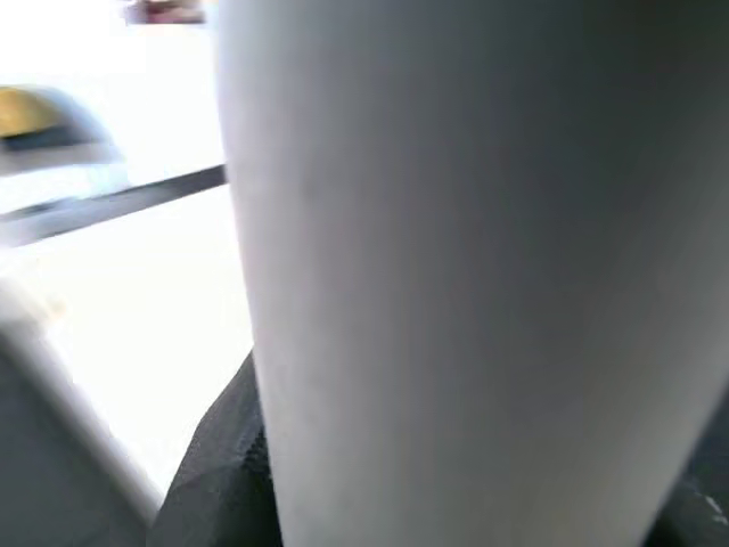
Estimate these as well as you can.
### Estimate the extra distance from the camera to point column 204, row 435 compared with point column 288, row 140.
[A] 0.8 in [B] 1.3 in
[A]

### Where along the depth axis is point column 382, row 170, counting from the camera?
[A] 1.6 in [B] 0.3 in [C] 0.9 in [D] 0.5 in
[A]

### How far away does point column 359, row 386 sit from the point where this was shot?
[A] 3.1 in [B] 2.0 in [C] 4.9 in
[B]

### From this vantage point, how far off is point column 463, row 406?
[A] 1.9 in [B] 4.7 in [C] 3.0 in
[A]

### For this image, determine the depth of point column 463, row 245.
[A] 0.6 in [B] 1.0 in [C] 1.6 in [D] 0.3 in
[C]

